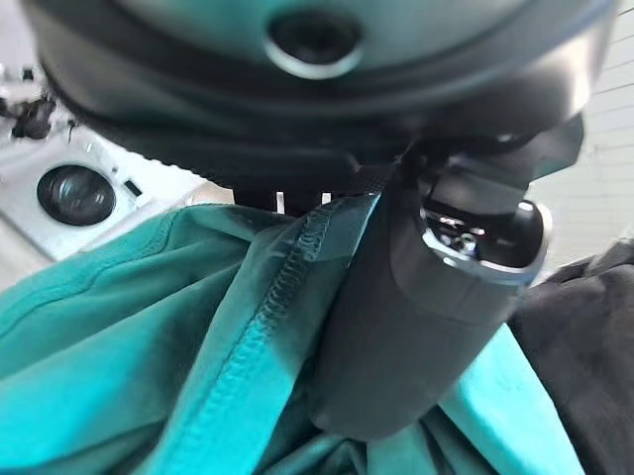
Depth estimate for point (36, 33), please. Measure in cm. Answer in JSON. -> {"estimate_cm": 5}
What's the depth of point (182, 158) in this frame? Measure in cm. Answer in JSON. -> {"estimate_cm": 7}
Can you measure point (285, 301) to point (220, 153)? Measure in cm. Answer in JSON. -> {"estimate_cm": 4}
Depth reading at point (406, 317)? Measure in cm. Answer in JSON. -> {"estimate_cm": 7}
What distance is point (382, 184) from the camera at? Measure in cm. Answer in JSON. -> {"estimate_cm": 9}
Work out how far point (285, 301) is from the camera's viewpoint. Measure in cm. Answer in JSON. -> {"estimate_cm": 8}
